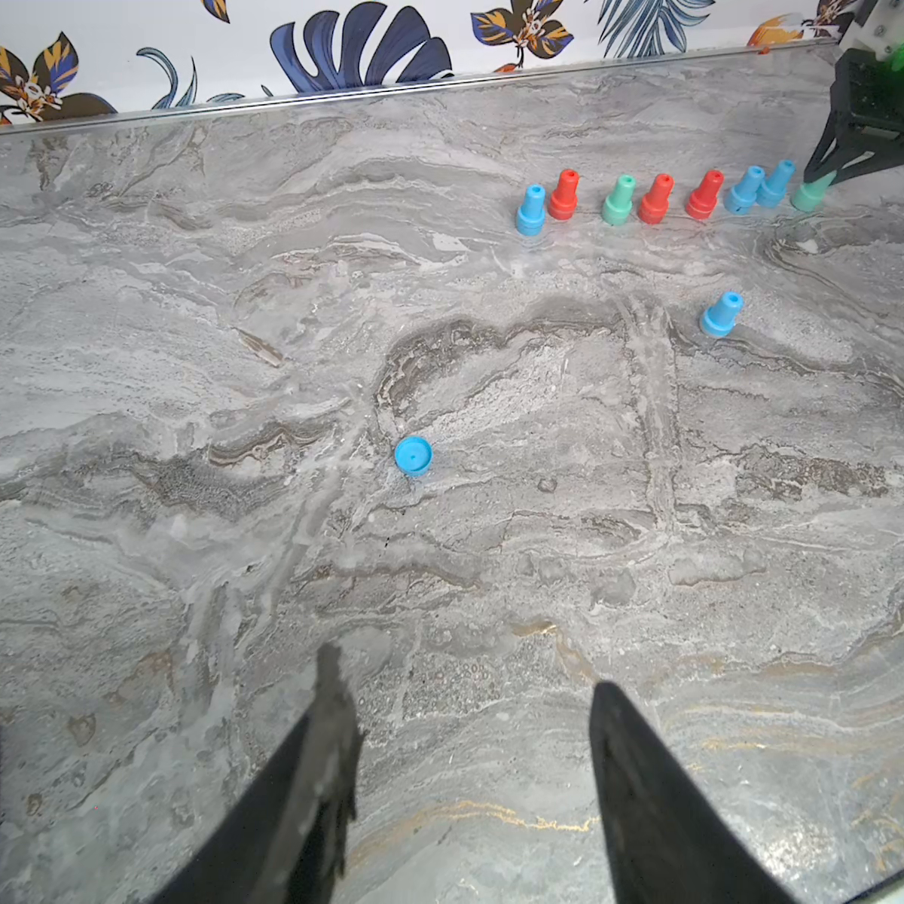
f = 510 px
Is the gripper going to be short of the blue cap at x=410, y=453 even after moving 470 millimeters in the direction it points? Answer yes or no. No
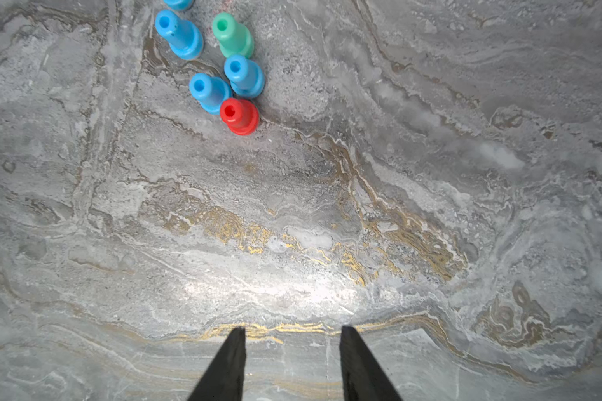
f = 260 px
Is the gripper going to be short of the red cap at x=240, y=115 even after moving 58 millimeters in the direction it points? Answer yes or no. Yes
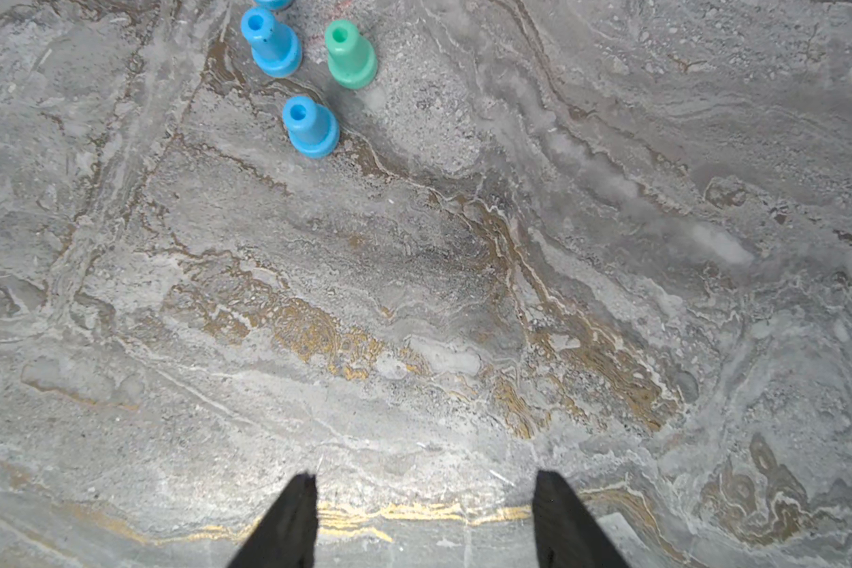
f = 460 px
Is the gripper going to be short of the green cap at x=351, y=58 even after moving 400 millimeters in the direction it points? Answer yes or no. No
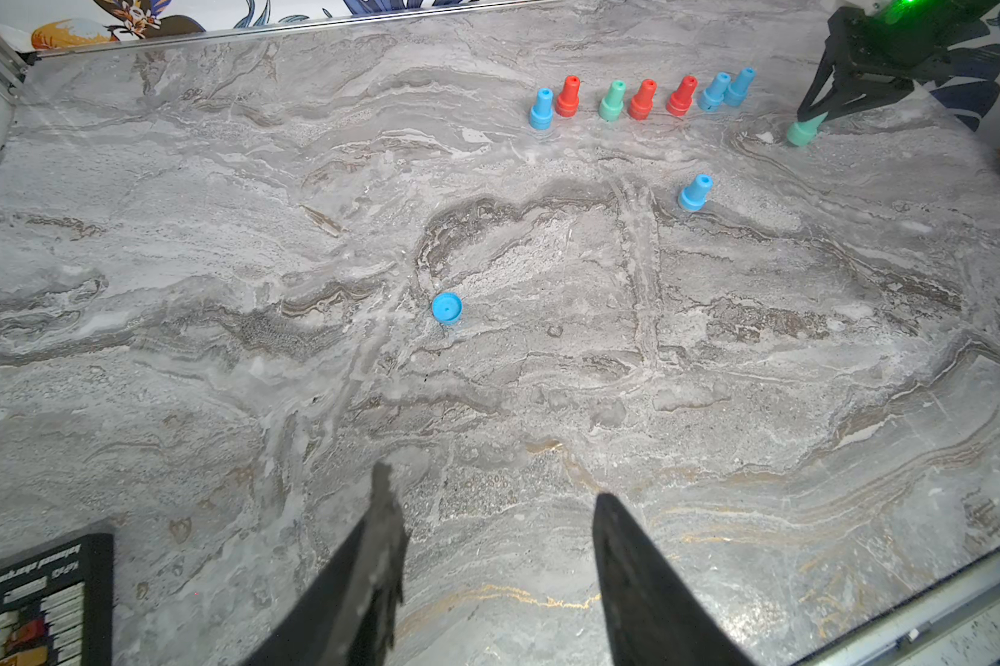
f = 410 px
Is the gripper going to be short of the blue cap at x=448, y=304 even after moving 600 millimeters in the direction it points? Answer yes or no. No
